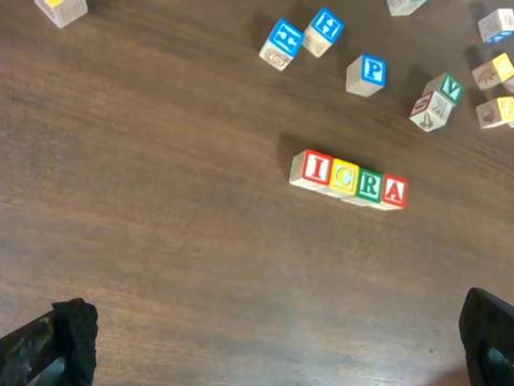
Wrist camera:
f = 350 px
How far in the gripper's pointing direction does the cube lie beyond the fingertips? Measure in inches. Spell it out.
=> Ten inches.
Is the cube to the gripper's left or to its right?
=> Right.
